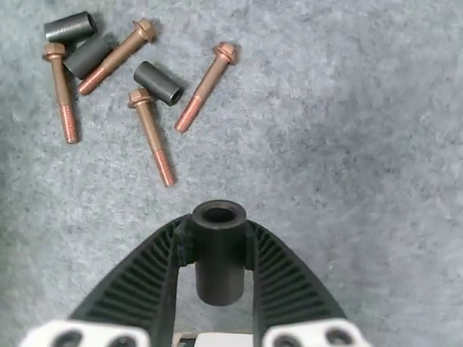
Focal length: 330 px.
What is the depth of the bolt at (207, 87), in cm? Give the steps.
True span ≈ 7.2 cm
Opposite edges: (187, 128), (230, 43)
Span in pixels = √((230 − 187)² + (128 − 43)²) = 95 px
Depth = focal length × true span ÷ span in pixels = 330 × 7.2 ÷ 95 = 25.0 cm
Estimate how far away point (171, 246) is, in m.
0.109
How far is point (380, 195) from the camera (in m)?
0.255
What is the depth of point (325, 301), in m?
0.087
